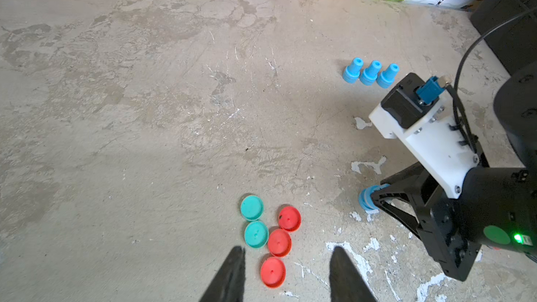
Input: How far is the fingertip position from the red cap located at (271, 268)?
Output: 186 millimeters
